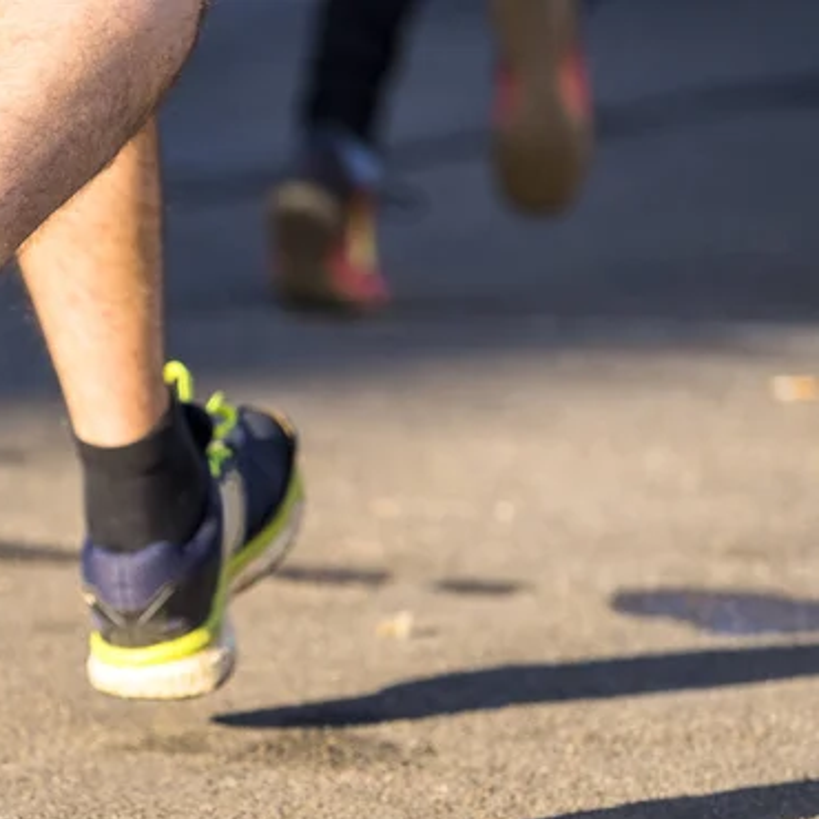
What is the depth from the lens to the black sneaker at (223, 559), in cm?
698.2
